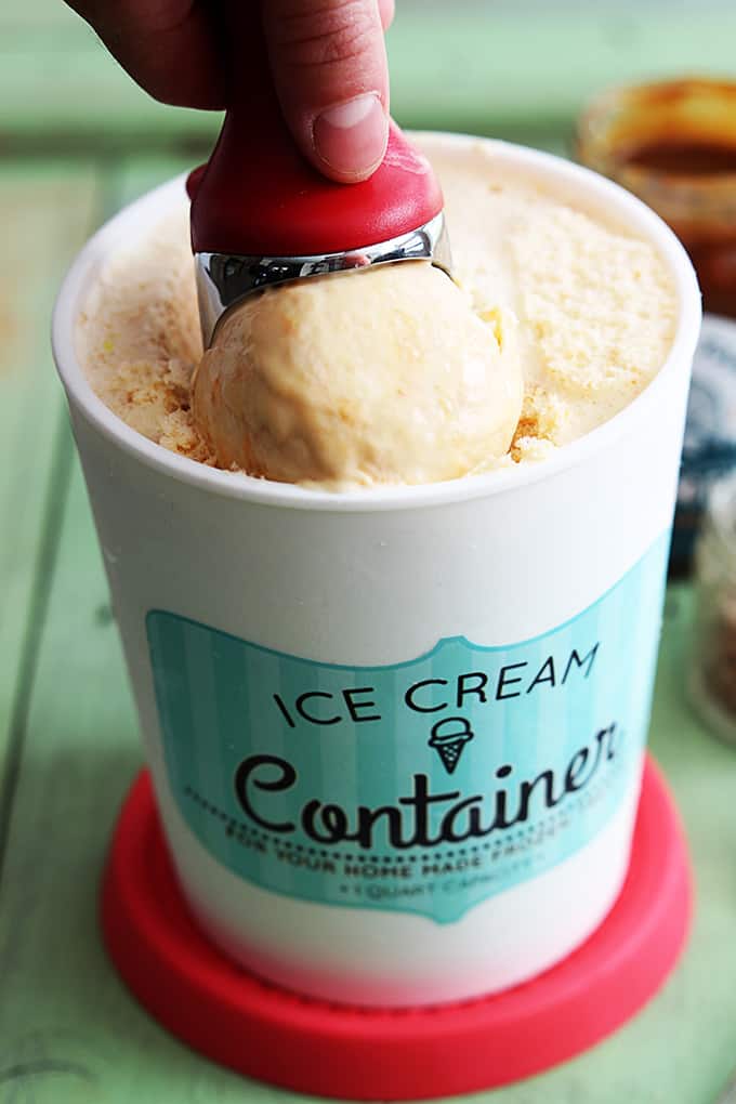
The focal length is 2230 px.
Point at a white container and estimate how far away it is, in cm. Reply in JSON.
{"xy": [397, 680], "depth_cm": 39.6}
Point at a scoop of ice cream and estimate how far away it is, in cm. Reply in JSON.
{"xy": [360, 381], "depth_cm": 37.4}
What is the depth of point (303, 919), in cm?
44.5
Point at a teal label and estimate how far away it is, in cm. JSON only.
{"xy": [407, 756], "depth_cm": 40.9}
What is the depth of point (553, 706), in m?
0.413
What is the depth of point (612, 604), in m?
0.410
